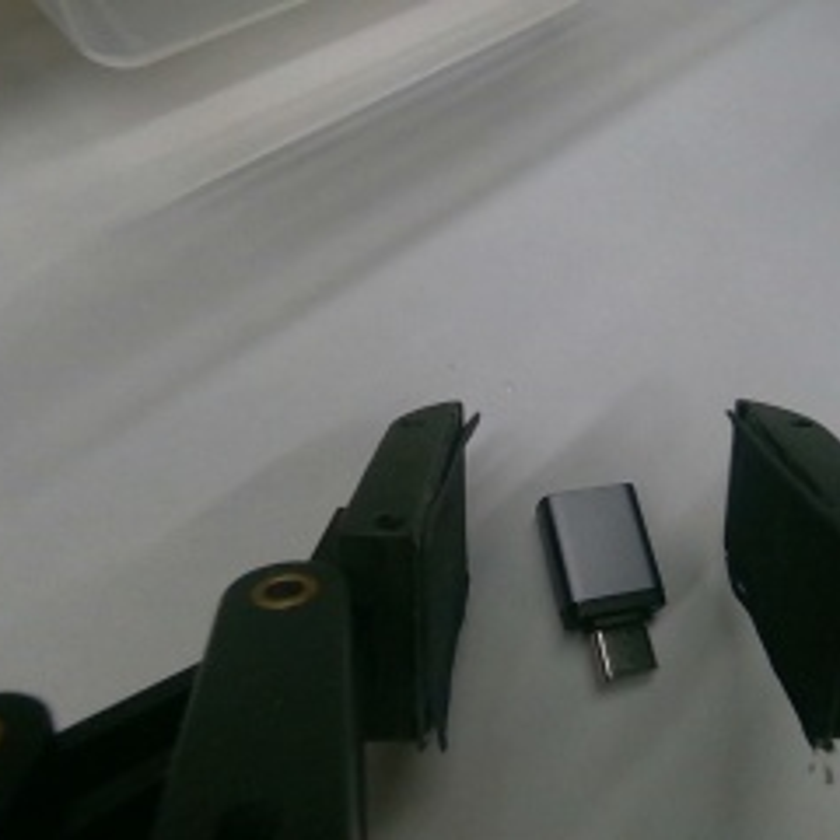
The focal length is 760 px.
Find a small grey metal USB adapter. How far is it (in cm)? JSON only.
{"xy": [596, 540], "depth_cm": 10.8}
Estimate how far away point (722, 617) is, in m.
0.112
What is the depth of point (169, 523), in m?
0.106
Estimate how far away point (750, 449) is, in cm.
8.8
